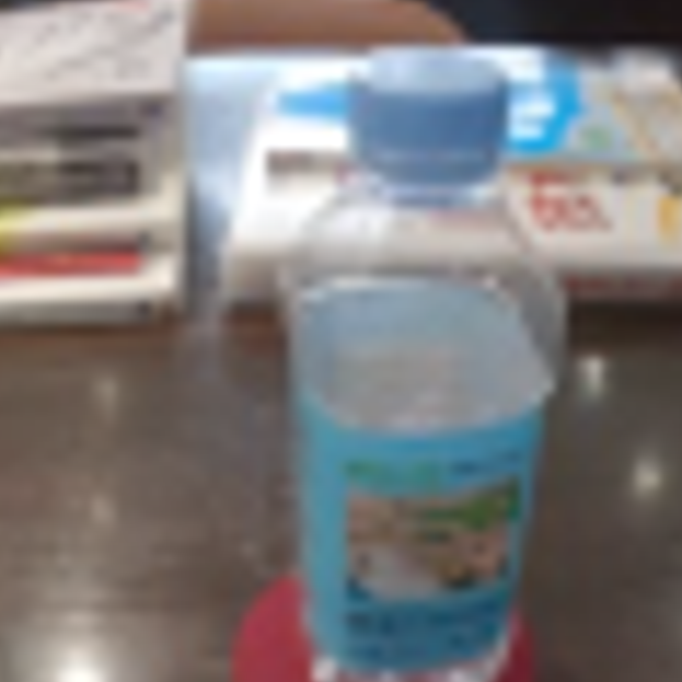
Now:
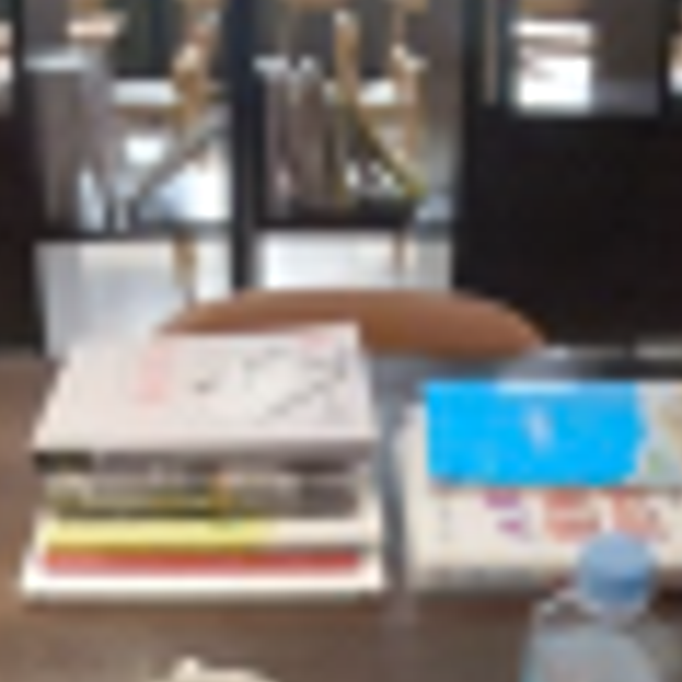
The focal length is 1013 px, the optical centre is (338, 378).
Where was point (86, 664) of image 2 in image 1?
out of view
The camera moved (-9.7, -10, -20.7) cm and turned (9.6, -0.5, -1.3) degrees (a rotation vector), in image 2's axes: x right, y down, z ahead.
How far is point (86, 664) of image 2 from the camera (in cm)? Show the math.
In image 1: out of view, so can't triangulate
Depth by eye ≈ 59.3 cm
